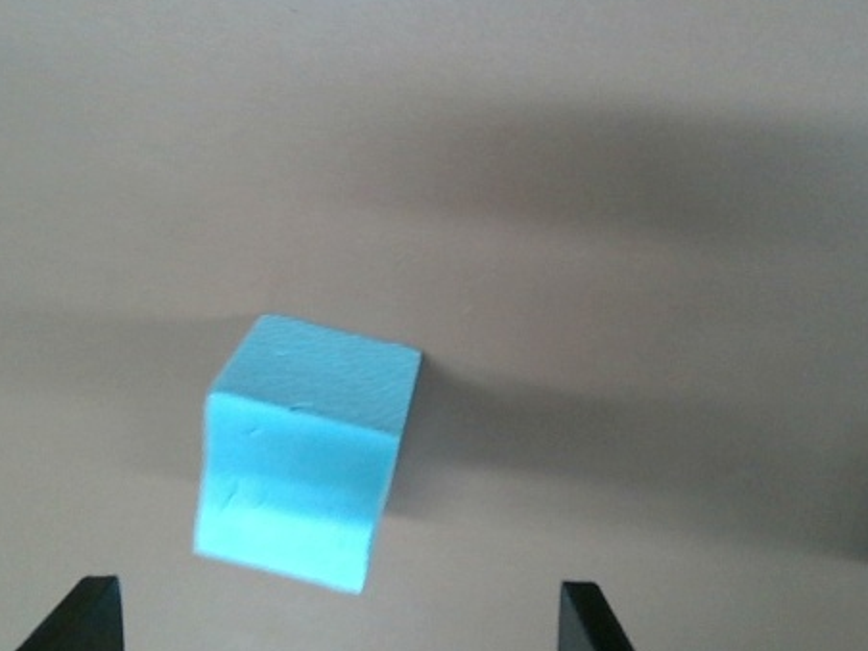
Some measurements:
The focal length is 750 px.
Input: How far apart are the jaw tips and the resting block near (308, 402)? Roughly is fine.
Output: It measures 3 inches.
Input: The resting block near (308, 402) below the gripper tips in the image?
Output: No.
